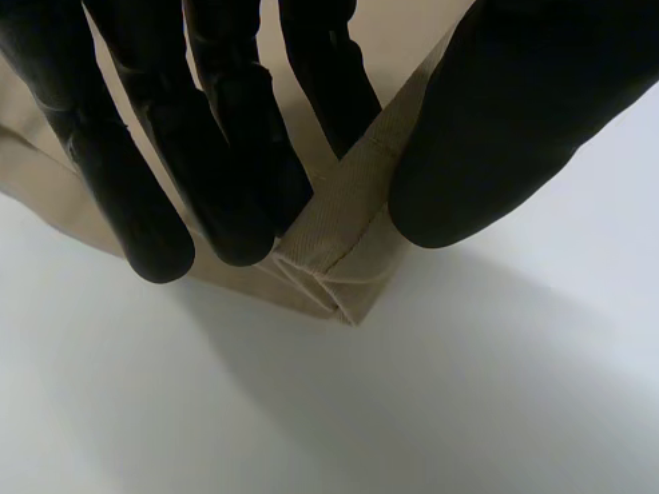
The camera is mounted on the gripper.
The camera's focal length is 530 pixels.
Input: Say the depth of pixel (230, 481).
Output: about 20.5 cm
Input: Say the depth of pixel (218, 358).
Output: about 22.7 cm
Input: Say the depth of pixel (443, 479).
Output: about 19.9 cm
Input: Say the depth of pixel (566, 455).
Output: about 19.9 cm
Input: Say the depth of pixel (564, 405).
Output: about 20.7 cm
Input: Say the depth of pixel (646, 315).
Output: about 21.8 cm
